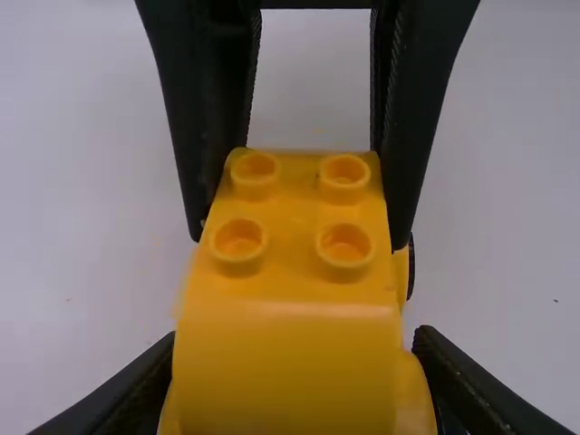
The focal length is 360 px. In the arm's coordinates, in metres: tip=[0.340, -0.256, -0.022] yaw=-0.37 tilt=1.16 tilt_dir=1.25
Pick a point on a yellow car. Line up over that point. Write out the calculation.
Yellow car: at (285, 362)
Going straight down, the gripper lands at: (299, 349)
Gap right in the image ≈ 0.003 m
Gap up in the image ≈ -0.016 m
Image right, in the arm's axes = (cos(yaw), sin(yaw)) = (cos(-0.37), sin(-0.37)) = (0.932, -0.362)
Image up, in the arm's axes = (-sin(yaw), cos(yaw)) = (0.362, 0.932)
Move = gap right × image right + gap up × image up = 0.003 × (0.932, -0.362) + (-0.016) × (0.362, 0.932) = (-0.003, -0.016) m
Target = tip + move = (0.340, -0.256) + (-0.003, -0.016) = (0.337, -0.272) m
Distance to move = √((-0.003)² + (-0.016)²) = 0.016 m
Lined up to begin with (within 0.02 m)? 0.016 < 0.02, so yes
